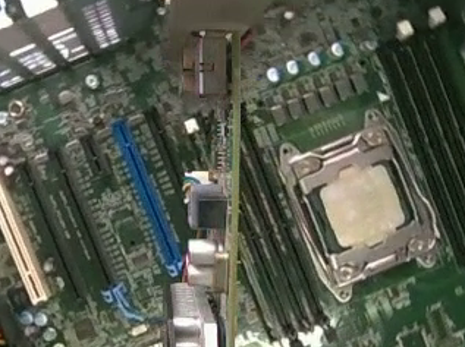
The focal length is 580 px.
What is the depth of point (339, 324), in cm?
35.2
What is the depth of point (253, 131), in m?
0.35
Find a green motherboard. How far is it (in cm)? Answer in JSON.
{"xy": [327, 68], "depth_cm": 34.6}
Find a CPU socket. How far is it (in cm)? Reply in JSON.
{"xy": [364, 214], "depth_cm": 34.3}
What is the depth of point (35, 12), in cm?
24.0
